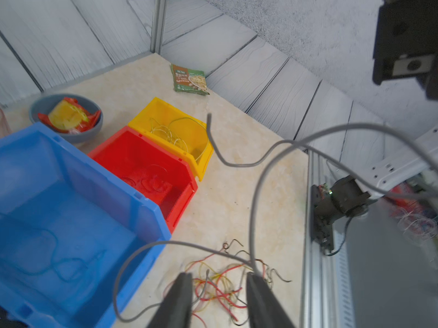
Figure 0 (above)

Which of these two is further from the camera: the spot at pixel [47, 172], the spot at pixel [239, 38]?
The spot at pixel [239, 38].
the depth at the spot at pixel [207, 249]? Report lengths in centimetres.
35.3 cm.
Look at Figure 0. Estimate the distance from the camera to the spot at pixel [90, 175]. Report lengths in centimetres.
25.9 cm.
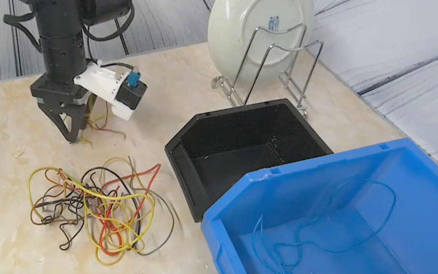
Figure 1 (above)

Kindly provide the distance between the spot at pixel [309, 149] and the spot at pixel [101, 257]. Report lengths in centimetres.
29.6 cm.
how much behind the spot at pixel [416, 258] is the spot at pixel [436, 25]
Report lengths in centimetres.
14.0 cm.
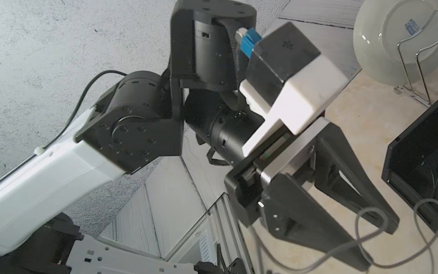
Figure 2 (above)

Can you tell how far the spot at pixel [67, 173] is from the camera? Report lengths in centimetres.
27.8 cm.
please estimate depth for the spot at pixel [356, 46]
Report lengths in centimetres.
43.1 cm.
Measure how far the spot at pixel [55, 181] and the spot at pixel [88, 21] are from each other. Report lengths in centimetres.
35.2 cm.
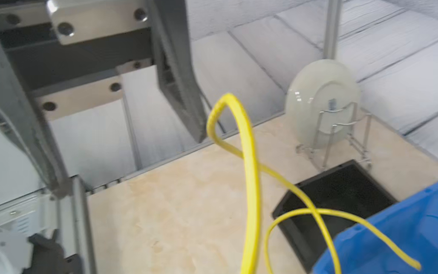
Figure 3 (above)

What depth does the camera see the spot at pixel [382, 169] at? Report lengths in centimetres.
57.3 cm.
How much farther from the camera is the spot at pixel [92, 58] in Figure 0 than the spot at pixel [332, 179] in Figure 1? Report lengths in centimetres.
9.8 cm.
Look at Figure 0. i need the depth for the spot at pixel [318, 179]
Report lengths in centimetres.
65.7 cm.
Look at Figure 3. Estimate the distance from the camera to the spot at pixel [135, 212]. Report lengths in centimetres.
59.3 cm.
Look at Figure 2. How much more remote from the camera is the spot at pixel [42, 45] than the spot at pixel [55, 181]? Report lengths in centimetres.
25.3 cm.
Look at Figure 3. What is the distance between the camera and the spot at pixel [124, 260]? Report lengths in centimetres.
52.3 cm.
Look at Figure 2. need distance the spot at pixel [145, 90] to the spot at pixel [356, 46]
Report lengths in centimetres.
37.7 cm.
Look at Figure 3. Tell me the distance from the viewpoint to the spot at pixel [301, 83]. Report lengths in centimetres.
54.0 cm.
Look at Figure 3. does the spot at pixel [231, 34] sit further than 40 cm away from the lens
Yes.
